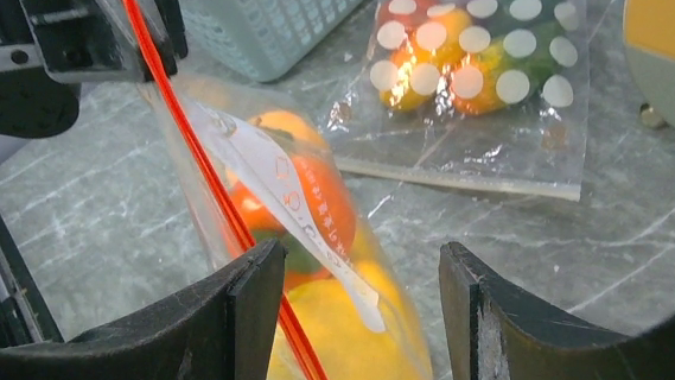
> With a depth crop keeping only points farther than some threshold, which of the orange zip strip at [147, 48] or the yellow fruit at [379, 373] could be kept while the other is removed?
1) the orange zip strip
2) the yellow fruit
2
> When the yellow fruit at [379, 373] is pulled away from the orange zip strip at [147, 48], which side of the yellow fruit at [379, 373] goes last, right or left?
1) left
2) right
1
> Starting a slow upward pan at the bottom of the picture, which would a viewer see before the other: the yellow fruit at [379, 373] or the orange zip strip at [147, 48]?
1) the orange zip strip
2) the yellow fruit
2
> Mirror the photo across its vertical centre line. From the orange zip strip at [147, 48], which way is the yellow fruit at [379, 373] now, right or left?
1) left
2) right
1
